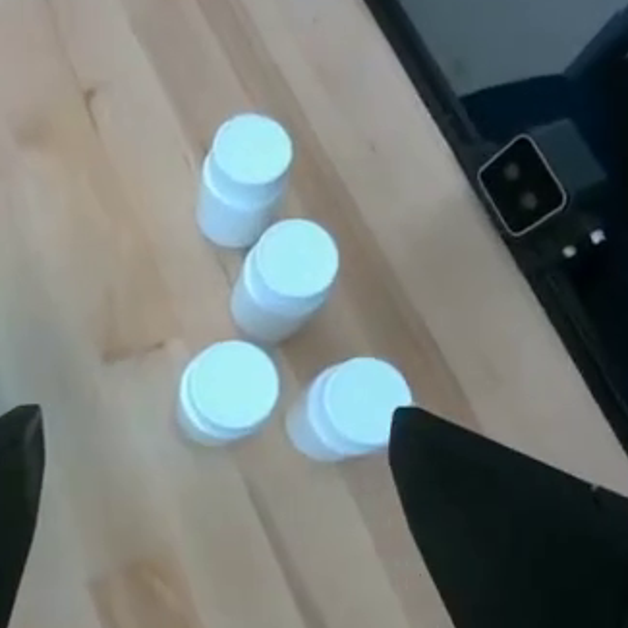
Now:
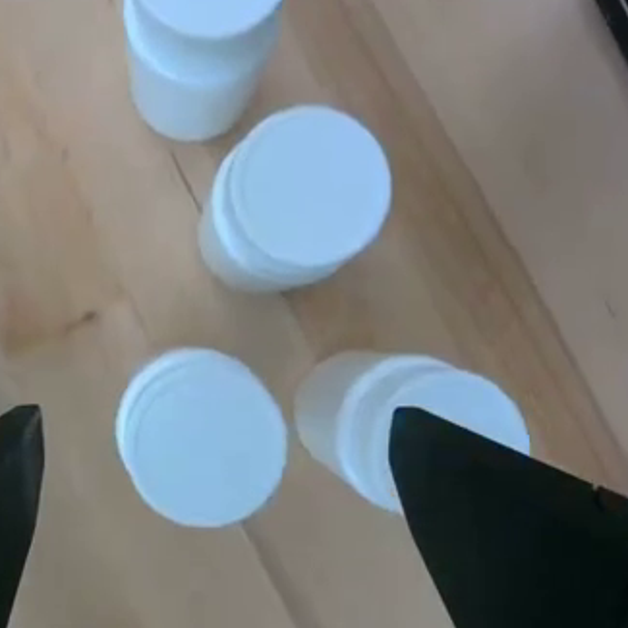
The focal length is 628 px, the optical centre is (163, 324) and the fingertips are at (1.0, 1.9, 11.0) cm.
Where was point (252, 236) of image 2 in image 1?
[265, 278]
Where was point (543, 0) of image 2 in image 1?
[442, 191]
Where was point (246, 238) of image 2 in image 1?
[261, 281]
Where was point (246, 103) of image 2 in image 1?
[265, 224]
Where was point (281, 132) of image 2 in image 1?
[284, 230]
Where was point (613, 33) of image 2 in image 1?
[486, 212]
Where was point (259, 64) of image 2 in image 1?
[274, 200]
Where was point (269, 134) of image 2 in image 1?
[277, 231]
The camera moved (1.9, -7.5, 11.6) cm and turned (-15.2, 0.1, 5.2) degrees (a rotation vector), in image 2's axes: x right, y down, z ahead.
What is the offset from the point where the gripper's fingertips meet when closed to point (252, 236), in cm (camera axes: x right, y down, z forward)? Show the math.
Match in image 1: (265, 278)
Lens distortion: small
Without the rotation = (265, 278) rotated by (15.2, -0.1, -5.2) degrees = (257, 93)
Parallax in y = 93 - 236 = -143 px
Pixels from centre = 93 - 324 = -231 px
Depth = (focal length × move down - pixels from centre × move ahead) / parallax = (628 × (-7.5) - (-231) × 11.6) / (-143) = (-4710 - (-2679.6)) / (-143) = -2030.4 / (-143) = 14.2 cm
Right of the camera = (x - centre x) × depth / focal length = (252 - 163) × 14.2 / 628 = 2.0 cm
Down from the camera = (y - centre y) × depth / focal length = (236 - 324) × 14.2 / 628 = -2.0 cm
From the fingertips = (right, down, depth) - fingertips = (2.0, -2.0, 14.2) - (1.0, 1.9, 11.0) = (1.0, -3.9, 3.2) cm
Between the fingers? no
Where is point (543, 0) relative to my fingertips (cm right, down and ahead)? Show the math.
Match in image 1: (442, 191)
Lens distortion: small
Without the rotation = (442, 191) rotated by (15.2, -0.1, -5.2) degrees = (447, -27)
Parallax in x = 447 - 543 = -96 px
Pixels from centre = 447 - 163 = 284 px
Depth = (focal length × move right - pixels from centre × move ahead) / parallax = (628 × 1.9 - 284 × 11.6) / (-96) = (1193.2 - 3294.4) / (-96) = -2101.2 / (-96) = 21.9 cm
Right of the camera ≈ 13.5 cm
Down from the camera ≈ -11.5 cm
From the fingertips = (right, down, depth) - fingertips = (13.5, -11.5, 21.9) - (1.0, 1.9, 11.0) = (12.5, -13.4, 10.9) cm
Between the fingers? no
